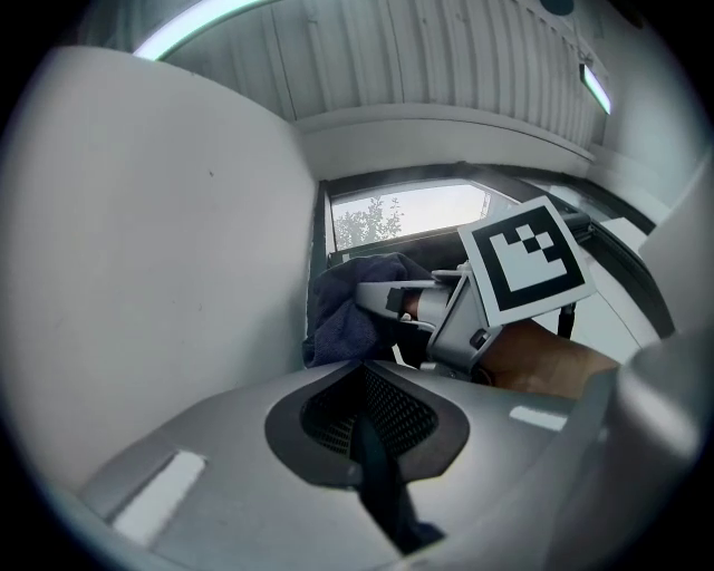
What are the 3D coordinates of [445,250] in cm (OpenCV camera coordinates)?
(14.7, -5.3, 26.5)

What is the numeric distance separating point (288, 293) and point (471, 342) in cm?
18.6

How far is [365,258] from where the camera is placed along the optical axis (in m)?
0.196

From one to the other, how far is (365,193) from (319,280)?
933 mm

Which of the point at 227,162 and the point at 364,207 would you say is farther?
the point at 364,207

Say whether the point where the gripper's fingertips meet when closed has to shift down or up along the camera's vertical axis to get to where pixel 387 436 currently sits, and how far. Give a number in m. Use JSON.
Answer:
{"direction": "down", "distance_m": 0.037}

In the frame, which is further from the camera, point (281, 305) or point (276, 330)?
point (281, 305)

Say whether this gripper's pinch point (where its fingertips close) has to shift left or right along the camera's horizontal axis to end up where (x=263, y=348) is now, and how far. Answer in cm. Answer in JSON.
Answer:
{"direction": "left", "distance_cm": 8.4}

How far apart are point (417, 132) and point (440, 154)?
0.212m

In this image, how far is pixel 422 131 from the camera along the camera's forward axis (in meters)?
0.774

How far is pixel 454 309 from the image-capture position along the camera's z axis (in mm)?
85

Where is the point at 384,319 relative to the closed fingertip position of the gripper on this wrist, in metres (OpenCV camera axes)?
(0.017, -0.016, 0.050)

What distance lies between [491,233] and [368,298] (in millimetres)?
110

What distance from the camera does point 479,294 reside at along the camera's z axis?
75 millimetres

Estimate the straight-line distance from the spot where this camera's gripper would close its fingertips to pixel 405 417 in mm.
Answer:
47

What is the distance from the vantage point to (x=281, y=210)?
0.737 ft

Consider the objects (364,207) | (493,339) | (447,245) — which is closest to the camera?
(493,339)

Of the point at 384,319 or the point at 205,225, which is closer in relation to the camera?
the point at 205,225

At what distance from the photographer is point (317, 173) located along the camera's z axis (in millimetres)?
871

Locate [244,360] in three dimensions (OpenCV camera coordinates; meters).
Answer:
(-0.076, 0.053, 0.094)

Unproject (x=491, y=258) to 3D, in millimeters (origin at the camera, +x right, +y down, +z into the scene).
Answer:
(67, -12, 72)

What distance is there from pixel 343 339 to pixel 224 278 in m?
0.103

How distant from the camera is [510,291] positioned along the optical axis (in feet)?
0.208

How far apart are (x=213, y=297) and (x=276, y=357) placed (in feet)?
0.255

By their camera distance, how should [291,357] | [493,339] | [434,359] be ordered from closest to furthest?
[493,339] → [434,359] → [291,357]

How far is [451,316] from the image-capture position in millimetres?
86

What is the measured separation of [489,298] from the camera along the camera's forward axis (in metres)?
0.069
